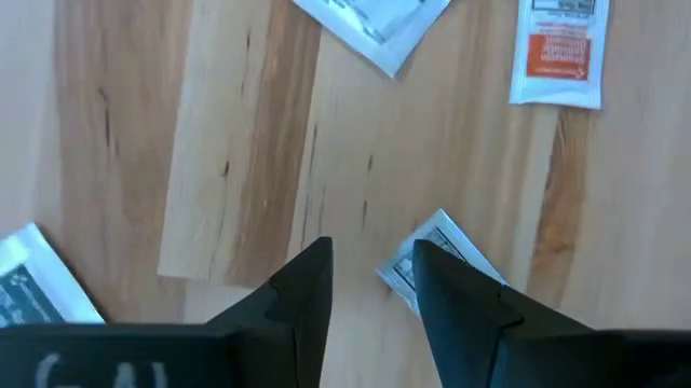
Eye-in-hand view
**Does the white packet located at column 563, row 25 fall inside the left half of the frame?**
no

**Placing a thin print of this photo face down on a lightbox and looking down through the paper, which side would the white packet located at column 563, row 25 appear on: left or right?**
left

